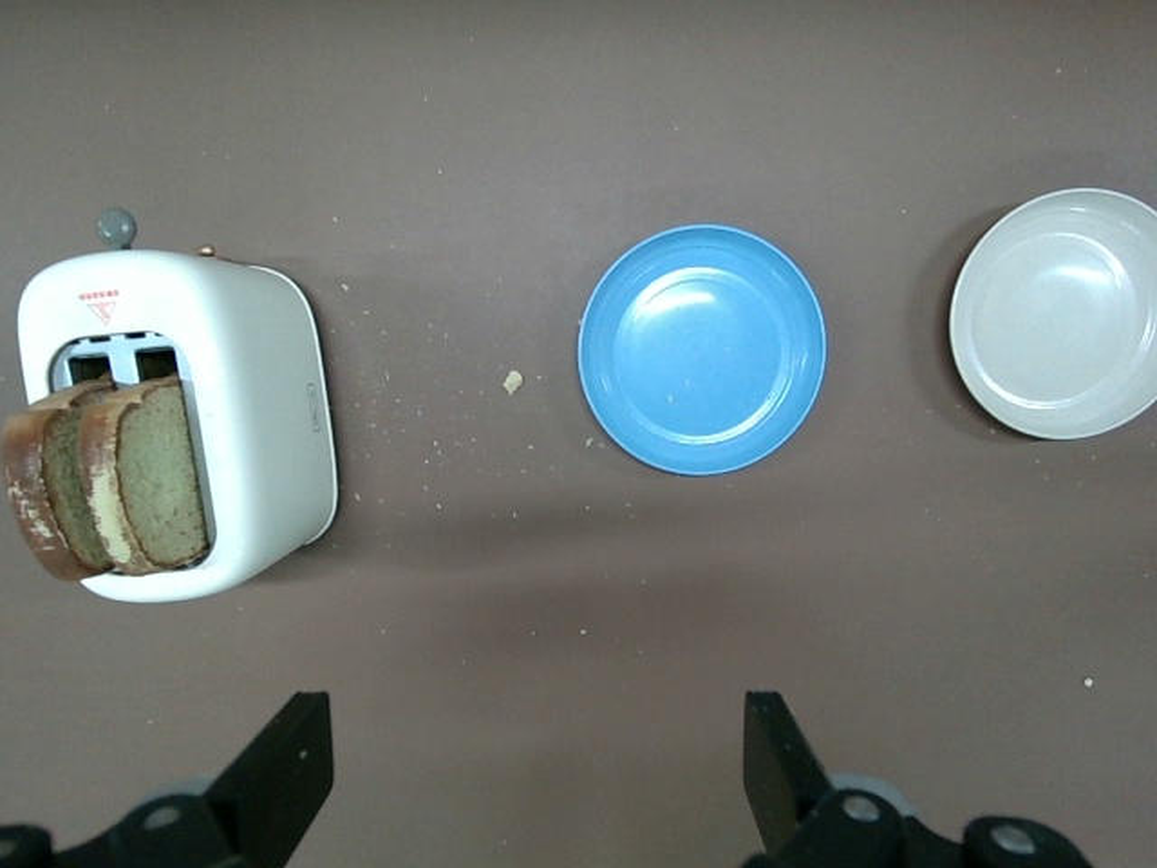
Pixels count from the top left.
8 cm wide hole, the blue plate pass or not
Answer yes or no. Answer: no
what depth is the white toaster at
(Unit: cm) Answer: 47.8
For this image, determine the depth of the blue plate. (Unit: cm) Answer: 57.7
